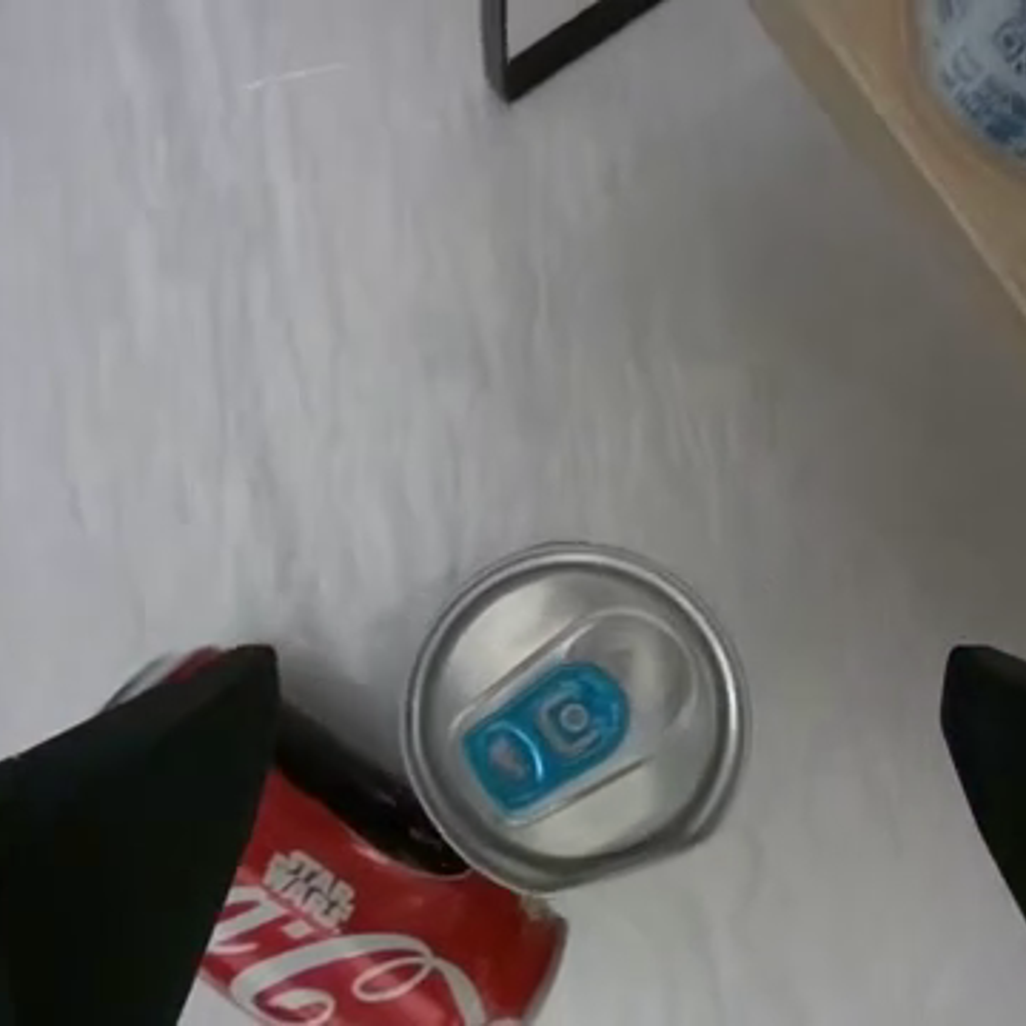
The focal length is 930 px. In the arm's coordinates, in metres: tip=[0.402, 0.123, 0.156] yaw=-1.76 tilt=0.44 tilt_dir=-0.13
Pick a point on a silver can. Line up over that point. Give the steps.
Silver can: at (577, 716)
Where the gripper would land: (592, 668)
Offset right in the image ~ -0.003 m
Offset up in the image ~ -0.008 m
Image right, in the arm's axes = (cos(yaw), sin(yaw)) = (cos(-1.76), sin(-1.76)) = (-0.188, -0.982)
Image up, in the arm's axes = (-sin(yaw), cos(yaw)) = (0.982, -0.188)
Move = offset right * image right + offset up * image up = -0.003 * (-0.188, -0.982) + (-0.008) * (0.982, -0.188) = (-0.007, 0.004) m
Goal = tip + move = (0.402, 0.123) + (-0.007, 0.004) = (0.395, 0.127) m
Length of the move = sqrt((-0.007)**2 + 0.004**2) = 0.008 m
Lined up before the move (within 0.02 m)? 0.008 < 0.02, so yes
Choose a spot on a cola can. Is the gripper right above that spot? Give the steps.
Cola can: at (369, 936)
Where the gripper would land: (592, 668)
Offset right in the image ~ -0.046 m
Offset up in the image ~ -0.063 m
Image right, in the arm's axes = (cos(yaw), sin(yaw)) = (cos(-1.76), sin(-1.76)) = (-0.188, -0.982)
Image up, in the arm's axes = (-sin(yaw), cos(yaw)) = (0.982, -0.188)
Move = offset right * image right + offset up * image up = -0.046 * (-0.188, -0.982) + (-0.063) * (0.982, -0.188) = (-0.053, 0.057) m
Goal = tip + move = (0.402, 0.123) + (-0.053, 0.057) = (0.349, 0.180) m
Length of the move = sqrt((-0.053)**2 + 0.057**2) = 0.078 m
Lined up (within 0.02 m)? 0.078 >= 0.02, so no
